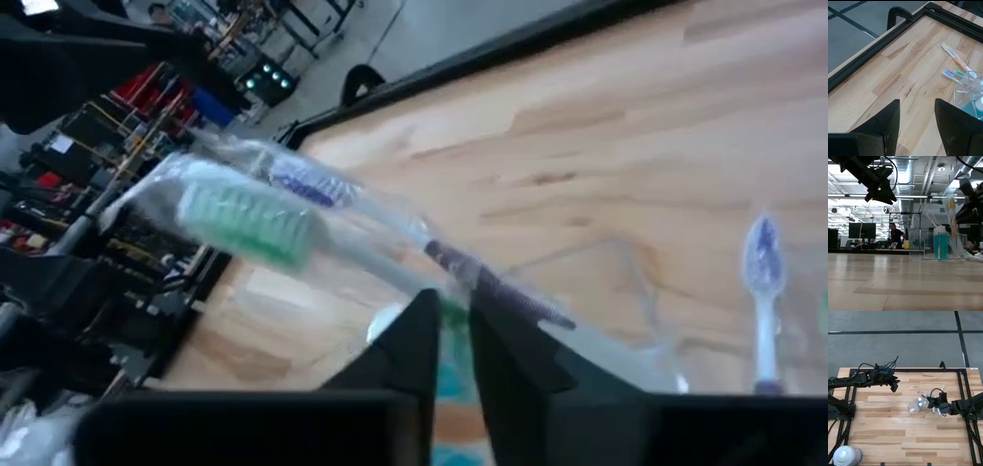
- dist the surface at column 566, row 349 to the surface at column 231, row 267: 0.592 m
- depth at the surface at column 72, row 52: 0.215 m
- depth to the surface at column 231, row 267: 0.591 m
